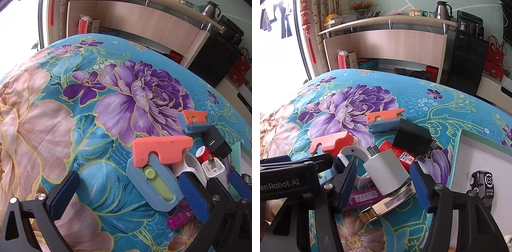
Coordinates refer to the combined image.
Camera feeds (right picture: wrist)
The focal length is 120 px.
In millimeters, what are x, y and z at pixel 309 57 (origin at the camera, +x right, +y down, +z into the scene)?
(-900, -840, 1037)

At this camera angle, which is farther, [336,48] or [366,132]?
[336,48]

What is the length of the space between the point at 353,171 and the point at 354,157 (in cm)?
7.3

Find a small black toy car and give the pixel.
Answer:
(482,184)

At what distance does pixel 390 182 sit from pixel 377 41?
1565 mm

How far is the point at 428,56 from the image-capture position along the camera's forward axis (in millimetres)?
1103

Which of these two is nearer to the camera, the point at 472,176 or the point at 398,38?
the point at 472,176

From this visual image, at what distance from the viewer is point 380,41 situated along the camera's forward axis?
3.935ft

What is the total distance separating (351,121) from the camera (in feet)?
0.732

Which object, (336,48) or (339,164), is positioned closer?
(339,164)

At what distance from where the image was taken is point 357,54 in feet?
4.739

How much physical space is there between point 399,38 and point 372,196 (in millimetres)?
1460

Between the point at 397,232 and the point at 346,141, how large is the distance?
0.444ft

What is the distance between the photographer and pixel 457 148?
140mm

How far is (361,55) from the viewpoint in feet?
4.705

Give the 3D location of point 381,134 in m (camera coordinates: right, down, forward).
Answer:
(-0.007, 0.014, 0.200)

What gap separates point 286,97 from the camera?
0.317 meters

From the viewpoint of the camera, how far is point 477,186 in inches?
4.23
